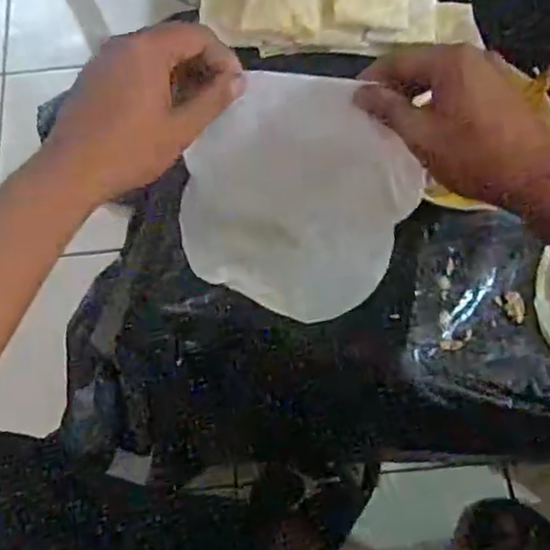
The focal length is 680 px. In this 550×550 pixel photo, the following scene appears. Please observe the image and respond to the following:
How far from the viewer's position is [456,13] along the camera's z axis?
2.138 feet

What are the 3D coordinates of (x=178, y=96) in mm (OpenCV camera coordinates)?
(-58, -107, 397)

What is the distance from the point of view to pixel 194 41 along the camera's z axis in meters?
0.404

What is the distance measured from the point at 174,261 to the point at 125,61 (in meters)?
0.251

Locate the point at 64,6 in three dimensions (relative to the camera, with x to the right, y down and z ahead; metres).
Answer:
(-0.331, -0.422, 1.031)

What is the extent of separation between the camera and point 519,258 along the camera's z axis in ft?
1.930

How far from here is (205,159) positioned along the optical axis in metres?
0.587

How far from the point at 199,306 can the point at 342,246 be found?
0.449 ft

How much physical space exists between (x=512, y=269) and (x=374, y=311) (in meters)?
0.122

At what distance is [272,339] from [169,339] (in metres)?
0.090

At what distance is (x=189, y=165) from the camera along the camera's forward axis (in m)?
0.588

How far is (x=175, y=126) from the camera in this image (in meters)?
0.394

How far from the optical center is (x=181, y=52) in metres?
0.395

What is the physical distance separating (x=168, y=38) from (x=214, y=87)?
0.137 ft

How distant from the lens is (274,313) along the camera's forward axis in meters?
0.605

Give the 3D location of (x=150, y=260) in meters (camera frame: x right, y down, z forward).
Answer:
(-0.110, -0.014, 0.598)

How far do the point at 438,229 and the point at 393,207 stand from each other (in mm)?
44

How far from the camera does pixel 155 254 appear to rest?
599mm
